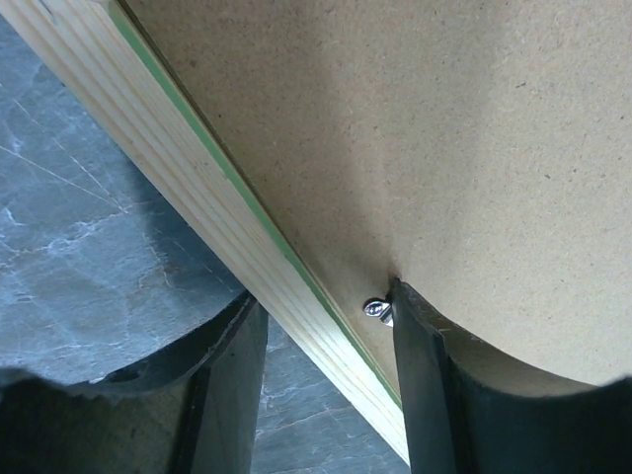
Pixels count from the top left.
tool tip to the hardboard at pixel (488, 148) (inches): 2.7
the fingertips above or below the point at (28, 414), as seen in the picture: above
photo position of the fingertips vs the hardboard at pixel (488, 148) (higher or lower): lower
